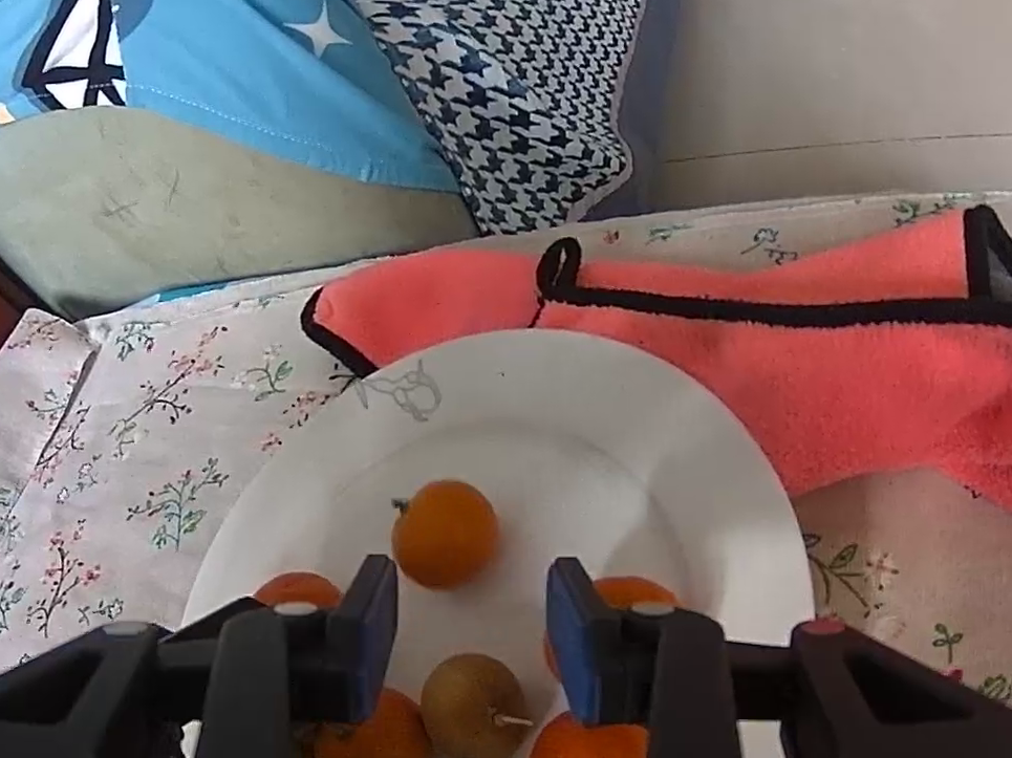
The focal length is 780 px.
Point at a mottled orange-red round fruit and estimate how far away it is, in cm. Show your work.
Pixel: (449, 526)
Edges: (445, 480), (445, 588)
Apparent size = 588 - 480 = 108 px
Actual size ≈ 3.1 cm
Distance = focal length * actual size / apparent size = 780 * 3.1 / 108 = 22.4 cm
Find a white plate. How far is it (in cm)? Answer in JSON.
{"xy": [600, 455], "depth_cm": 22.1}
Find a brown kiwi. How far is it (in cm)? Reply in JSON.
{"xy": [477, 720], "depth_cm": 17.7}
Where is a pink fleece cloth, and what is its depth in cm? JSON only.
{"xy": [891, 351], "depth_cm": 16.4}
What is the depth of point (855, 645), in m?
0.080
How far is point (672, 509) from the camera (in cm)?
19.9
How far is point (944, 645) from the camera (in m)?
0.161
